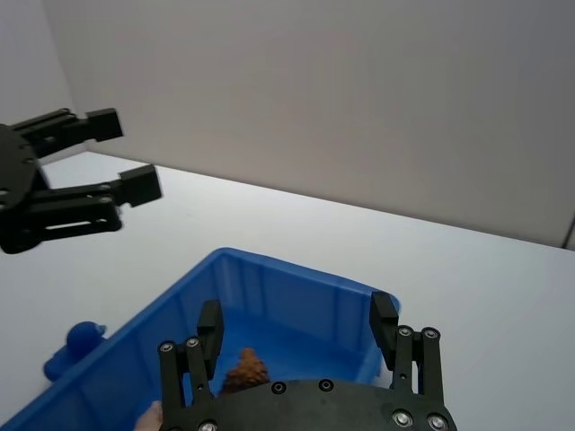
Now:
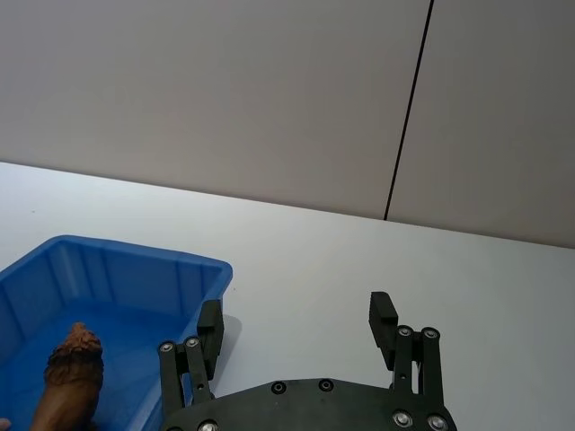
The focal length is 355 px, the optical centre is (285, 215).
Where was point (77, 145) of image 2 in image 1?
[226, 152]
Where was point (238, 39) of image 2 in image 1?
[397, 40]
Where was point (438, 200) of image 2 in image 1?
out of view
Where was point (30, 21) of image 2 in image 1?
[197, 40]
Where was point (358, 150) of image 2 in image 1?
[537, 162]
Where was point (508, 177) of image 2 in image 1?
out of view
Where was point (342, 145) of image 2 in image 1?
[516, 156]
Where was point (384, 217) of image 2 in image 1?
[564, 245]
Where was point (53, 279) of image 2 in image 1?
[214, 289]
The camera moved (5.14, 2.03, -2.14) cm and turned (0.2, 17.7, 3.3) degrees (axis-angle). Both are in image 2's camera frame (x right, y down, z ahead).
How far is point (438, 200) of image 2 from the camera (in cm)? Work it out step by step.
Same point in image 1: out of view, so can't triangulate
Estimated depth ≈ 52.9 cm
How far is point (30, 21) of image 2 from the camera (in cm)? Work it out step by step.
Same point in image 1: (197, 40)
Lens distortion: small
Corrected for the turn = (197, 40) rotated by (-0.2, -17.7, -3.3) degrees = (55, 26)
Parallax in x = 55 - 30 = 25 px
Pixels from centre = 55 - 285 = -230 px
Depth = (focal length * move right - pixels from centre * move ahead) / parallax = (355 * 5.14 - (-230) * (-2.14)) / 25 = (1824.7 - 492.2) / 25 = 1332.5 / 25 = 53.3 cm
